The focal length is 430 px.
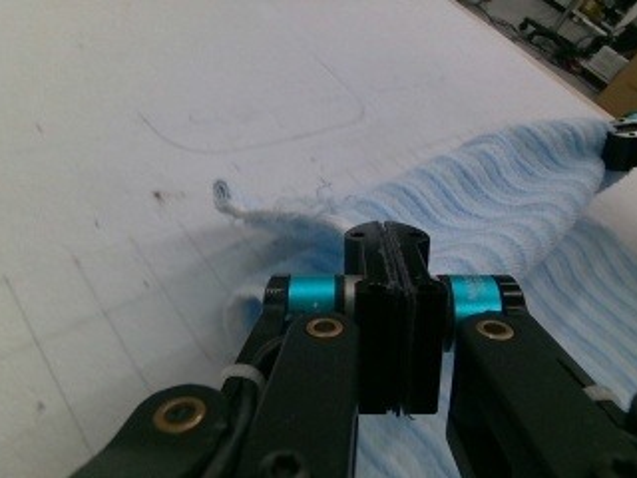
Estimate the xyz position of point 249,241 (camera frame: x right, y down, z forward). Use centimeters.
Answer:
(-2.9, 0.1, 18.4)

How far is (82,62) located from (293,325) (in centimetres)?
21.6

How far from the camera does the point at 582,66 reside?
9.598 ft

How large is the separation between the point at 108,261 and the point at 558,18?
3956mm

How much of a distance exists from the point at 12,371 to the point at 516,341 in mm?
132

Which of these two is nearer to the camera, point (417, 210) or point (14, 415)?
point (14, 415)

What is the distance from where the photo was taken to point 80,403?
0.410 ft

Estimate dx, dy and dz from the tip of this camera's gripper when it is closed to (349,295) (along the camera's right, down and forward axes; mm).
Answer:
(-9, 4, -28)

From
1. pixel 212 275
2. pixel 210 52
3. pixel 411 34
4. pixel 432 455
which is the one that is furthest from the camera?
pixel 411 34

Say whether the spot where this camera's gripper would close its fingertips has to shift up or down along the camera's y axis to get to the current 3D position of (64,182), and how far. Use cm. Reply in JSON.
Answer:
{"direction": "up", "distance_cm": 3.0}

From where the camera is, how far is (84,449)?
11.9 centimetres

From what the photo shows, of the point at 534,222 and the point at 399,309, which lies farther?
the point at 534,222

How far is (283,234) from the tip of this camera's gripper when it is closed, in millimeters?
74

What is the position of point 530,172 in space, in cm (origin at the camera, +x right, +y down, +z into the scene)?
(12.0, -3.8, 23.8)

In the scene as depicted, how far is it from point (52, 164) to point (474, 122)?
290 mm

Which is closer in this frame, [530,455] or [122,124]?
[530,455]

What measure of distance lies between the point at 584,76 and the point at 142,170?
3545 mm

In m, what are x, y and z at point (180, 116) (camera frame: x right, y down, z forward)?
(-0.070, -0.062, 0.222)

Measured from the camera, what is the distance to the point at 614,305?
241 millimetres

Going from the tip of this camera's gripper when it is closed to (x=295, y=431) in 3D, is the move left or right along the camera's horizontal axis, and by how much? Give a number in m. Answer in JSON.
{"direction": "left", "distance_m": 0.018}

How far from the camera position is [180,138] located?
211mm

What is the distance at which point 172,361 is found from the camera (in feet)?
0.462

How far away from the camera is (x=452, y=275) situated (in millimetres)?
87

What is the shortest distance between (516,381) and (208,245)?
13.8cm

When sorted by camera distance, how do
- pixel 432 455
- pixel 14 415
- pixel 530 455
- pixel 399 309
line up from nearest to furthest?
pixel 530 455
pixel 399 309
pixel 14 415
pixel 432 455

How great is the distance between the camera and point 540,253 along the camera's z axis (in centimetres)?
20.5

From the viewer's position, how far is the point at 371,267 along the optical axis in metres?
0.088
